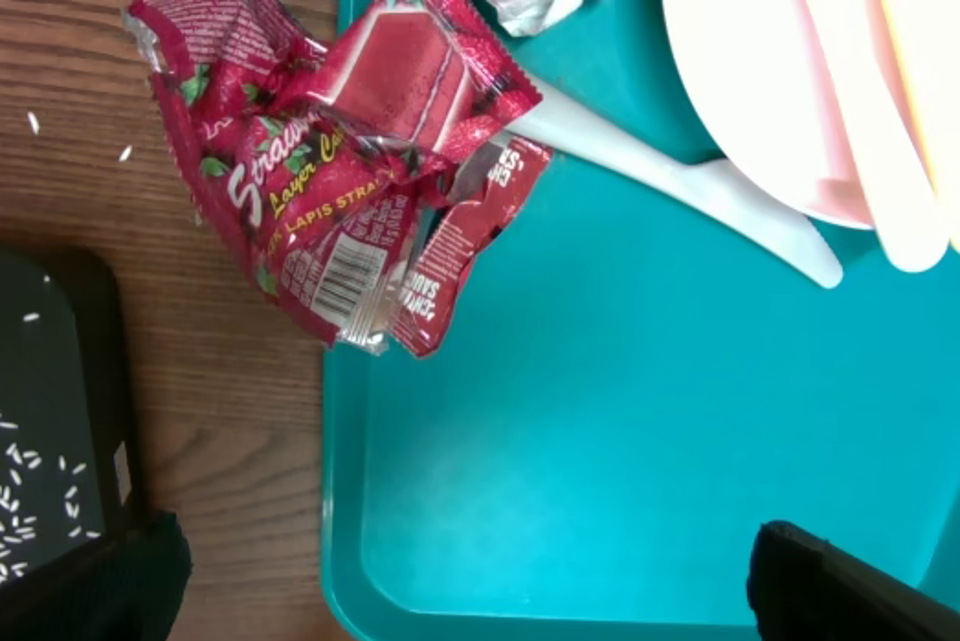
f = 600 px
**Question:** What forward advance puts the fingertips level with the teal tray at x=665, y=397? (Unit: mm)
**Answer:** 143 millimetres

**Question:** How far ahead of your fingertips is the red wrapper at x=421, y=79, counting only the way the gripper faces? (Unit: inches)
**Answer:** 4.9 inches

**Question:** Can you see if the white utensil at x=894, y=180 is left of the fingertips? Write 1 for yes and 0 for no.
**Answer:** 0

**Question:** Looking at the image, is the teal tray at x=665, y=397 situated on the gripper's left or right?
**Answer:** Right

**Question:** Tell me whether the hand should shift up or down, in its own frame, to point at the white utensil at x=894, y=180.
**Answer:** Up

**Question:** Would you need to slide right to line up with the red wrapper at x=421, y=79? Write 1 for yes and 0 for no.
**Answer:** 0

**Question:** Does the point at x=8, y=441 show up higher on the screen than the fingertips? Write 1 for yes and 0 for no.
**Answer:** 1

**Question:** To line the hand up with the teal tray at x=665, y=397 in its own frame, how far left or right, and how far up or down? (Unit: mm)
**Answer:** 83 millimetres right / 63 millimetres down

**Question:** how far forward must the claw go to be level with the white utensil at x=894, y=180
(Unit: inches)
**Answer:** 5.2 inches

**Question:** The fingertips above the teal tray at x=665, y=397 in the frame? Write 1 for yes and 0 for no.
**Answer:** 0

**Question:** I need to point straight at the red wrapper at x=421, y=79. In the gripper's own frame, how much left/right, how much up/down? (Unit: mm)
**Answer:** 14 millimetres left / 61 millimetres up

